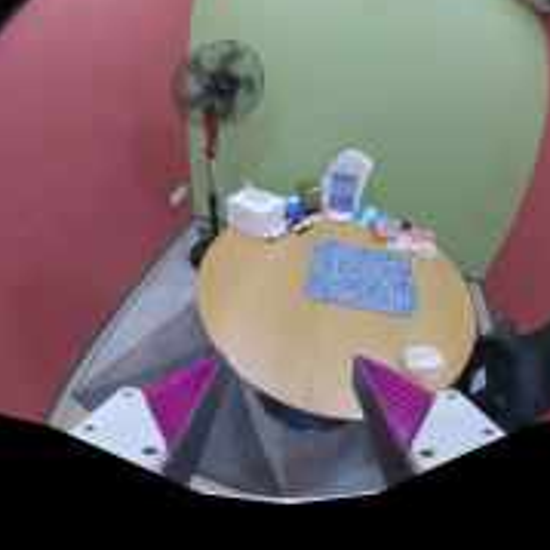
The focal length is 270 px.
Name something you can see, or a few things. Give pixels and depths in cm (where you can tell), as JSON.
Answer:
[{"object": "blue patterned mat", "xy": [361, 281], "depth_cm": 68.7}, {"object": "black standing fan", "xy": [225, 84], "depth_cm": 93.9}, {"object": "white box", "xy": [256, 210], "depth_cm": 75.0}, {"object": "pink wall", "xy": [69, 102]}, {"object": "green wall", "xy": [407, 56], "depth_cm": 94.8}]

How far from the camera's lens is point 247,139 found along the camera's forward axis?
157.1 centimetres

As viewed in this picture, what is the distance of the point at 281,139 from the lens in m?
1.519

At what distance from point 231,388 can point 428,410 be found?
1.217 meters

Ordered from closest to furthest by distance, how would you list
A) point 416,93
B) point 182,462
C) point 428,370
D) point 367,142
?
point 182,462 → point 428,370 → point 416,93 → point 367,142

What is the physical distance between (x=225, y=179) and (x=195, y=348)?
1.169 meters

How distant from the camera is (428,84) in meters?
1.018

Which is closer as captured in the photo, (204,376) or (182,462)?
(182,462)

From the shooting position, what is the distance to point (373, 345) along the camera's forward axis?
1.789 feet

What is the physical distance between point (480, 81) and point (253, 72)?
1311 mm

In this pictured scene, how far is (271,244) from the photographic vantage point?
0.792 meters

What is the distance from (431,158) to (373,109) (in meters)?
0.468

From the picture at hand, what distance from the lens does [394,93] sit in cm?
113.3

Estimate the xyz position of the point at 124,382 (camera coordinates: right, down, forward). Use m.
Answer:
(-0.764, 0.550, 1.119)

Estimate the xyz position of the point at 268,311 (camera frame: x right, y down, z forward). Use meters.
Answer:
(-0.014, 0.083, 0.605)

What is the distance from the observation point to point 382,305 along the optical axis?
2.054ft

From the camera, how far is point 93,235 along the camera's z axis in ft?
3.660

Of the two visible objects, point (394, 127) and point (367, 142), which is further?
point (367, 142)
